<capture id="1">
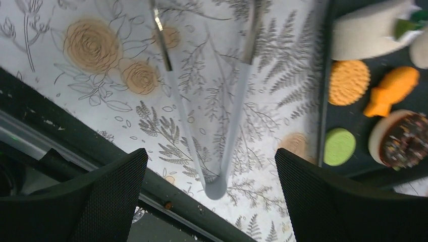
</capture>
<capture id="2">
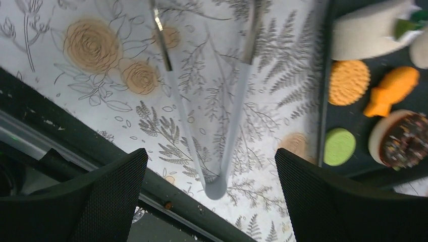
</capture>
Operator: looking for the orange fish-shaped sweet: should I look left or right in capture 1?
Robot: right
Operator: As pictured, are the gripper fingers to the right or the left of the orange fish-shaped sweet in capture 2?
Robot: left
